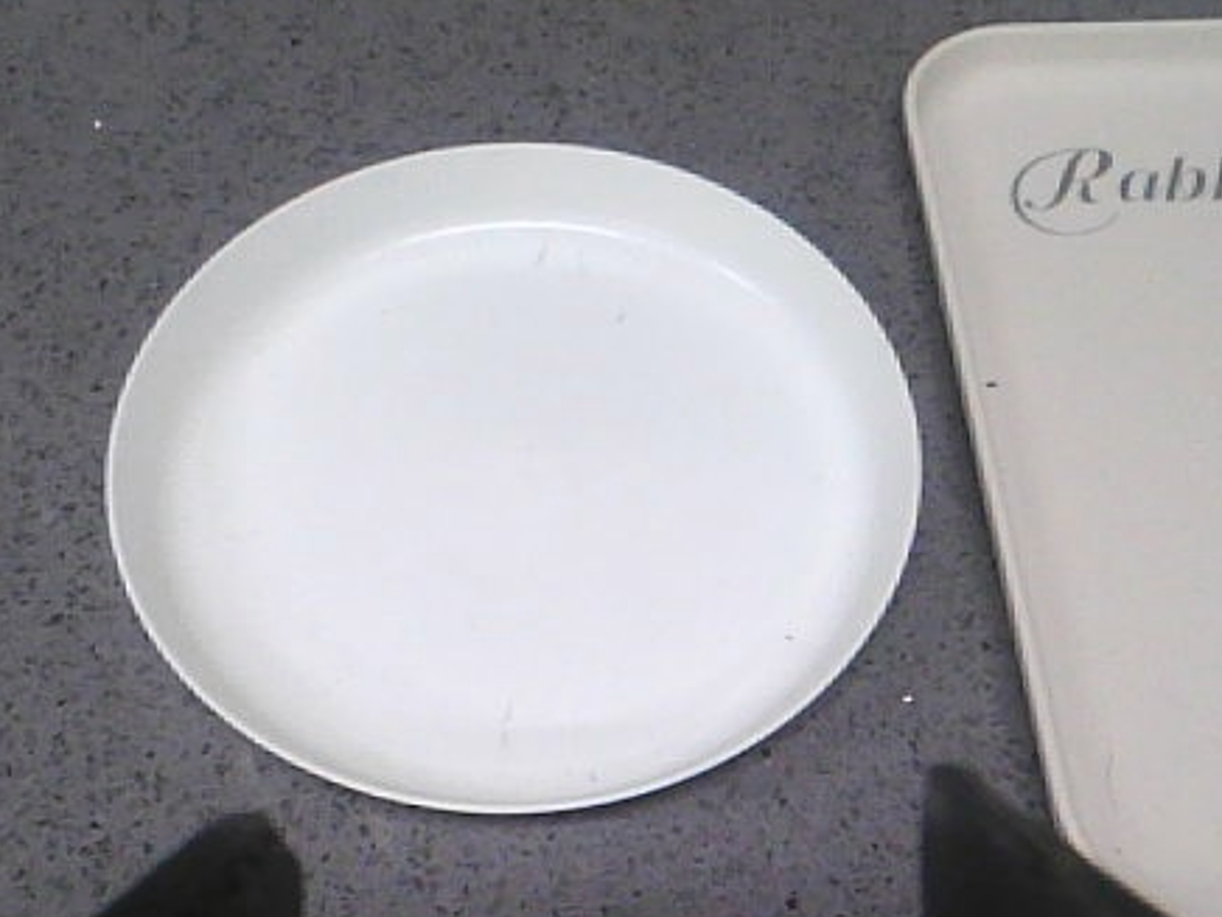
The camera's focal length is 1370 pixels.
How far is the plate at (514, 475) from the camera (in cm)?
31.0
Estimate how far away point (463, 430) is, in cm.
34.1
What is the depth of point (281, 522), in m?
0.326
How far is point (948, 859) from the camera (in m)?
0.110
